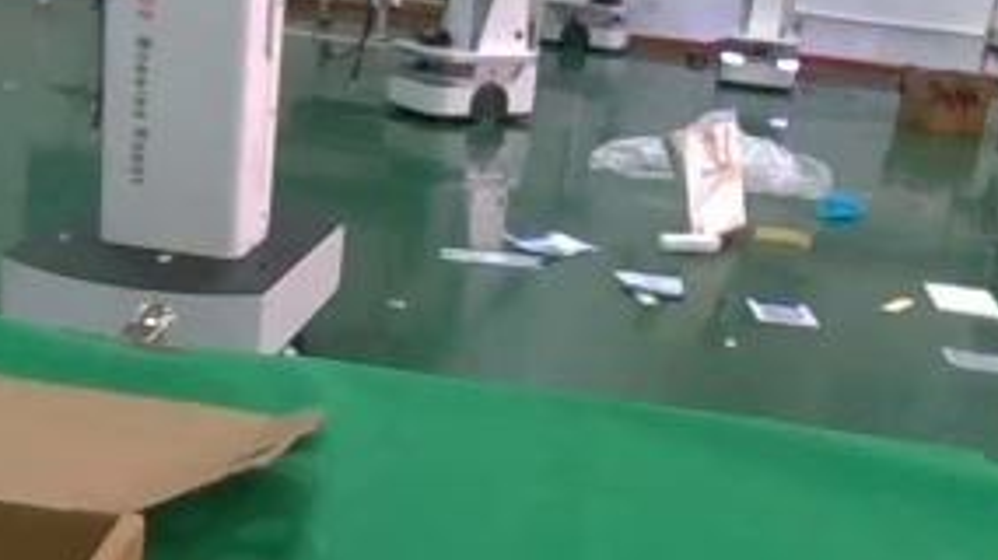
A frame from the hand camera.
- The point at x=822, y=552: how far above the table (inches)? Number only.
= 0.0
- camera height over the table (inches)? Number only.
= 10.9
